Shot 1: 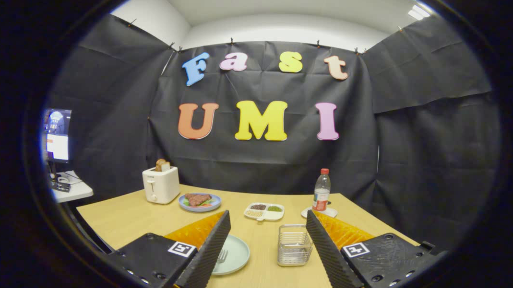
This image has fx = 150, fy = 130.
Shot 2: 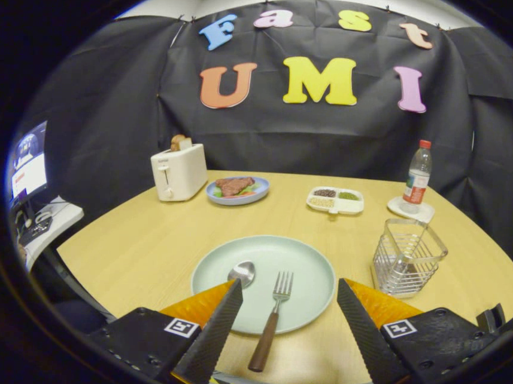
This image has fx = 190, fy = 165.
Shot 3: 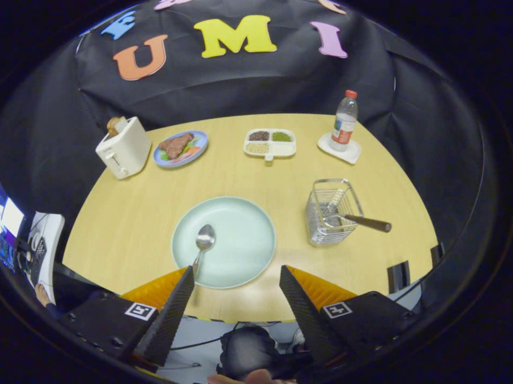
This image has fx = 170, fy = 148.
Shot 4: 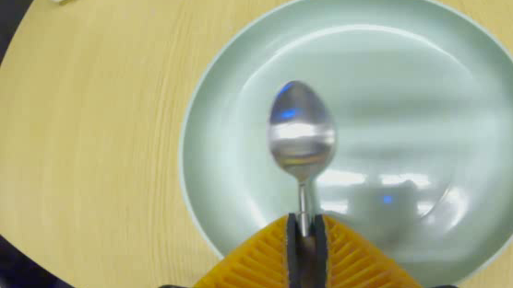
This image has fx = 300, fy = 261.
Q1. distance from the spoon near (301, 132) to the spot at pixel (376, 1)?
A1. approx. 0.104 m

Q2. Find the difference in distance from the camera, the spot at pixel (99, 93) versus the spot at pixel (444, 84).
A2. approx. 0.106 m

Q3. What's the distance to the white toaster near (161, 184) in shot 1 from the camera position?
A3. approx. 0.541 m

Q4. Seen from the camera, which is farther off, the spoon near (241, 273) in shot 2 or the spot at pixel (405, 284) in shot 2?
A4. the spoon near (241, 273) in shot 2

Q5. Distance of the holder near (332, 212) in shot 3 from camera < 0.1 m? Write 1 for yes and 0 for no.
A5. 0

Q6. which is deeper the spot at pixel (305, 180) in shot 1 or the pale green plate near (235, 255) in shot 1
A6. the spot at pixel (305, 180) in shot 1

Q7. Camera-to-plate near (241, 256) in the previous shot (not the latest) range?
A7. approx. 0.289 m

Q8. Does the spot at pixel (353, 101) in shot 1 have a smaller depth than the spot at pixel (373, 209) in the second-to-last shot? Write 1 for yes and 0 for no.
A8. 0

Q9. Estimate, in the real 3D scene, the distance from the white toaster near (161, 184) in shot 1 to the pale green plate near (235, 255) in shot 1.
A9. approx. 0.451 m

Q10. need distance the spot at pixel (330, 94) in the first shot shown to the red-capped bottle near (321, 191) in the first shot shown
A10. approx. 0.860 m

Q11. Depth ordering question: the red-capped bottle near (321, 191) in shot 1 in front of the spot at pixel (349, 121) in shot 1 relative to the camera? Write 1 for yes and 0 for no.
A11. 1

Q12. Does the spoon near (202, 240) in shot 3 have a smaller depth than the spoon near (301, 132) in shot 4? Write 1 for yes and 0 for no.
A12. 0

